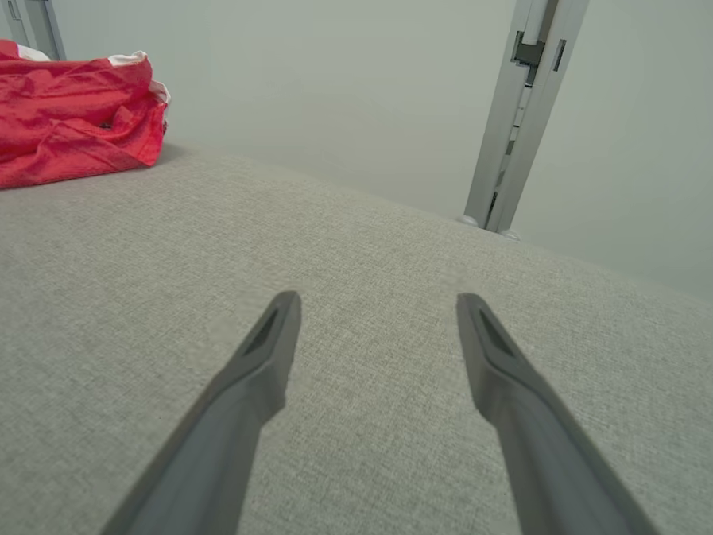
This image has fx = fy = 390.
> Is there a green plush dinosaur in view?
no
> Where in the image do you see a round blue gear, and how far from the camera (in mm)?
No round blue gear in view, so I can't say.
> Are the camera and the garment more than 800 millimetres apart?
no
